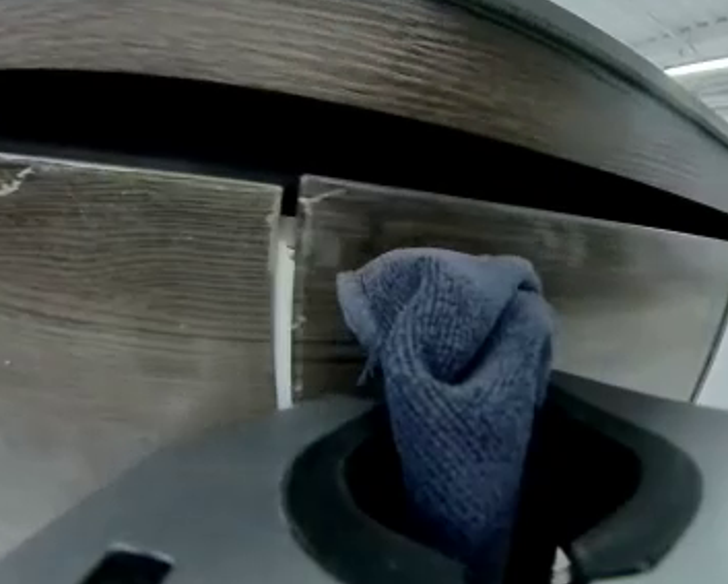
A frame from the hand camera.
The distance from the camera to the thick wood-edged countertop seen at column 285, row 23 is 8.1 cm.
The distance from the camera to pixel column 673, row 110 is 9.0 cm.
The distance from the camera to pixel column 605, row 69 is 8.5 cm.
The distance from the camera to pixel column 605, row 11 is 166.3 cm.
